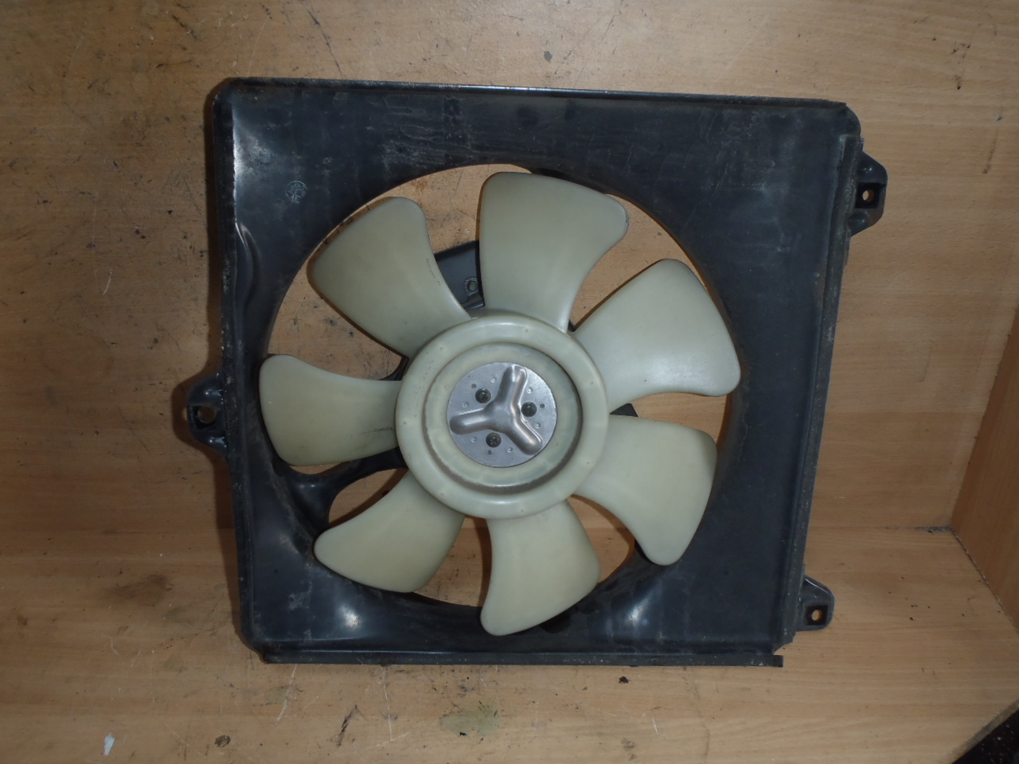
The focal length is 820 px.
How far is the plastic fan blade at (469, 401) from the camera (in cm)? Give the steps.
Opposite edges: (260, 377), (739, 377)
Real size ≈ 32.9 cm
Size in pixels = 739 - 260 = 479 px
Distance = focal length × real size / size in pixels = 820 × 32.9 / 479 = 56.3 cm
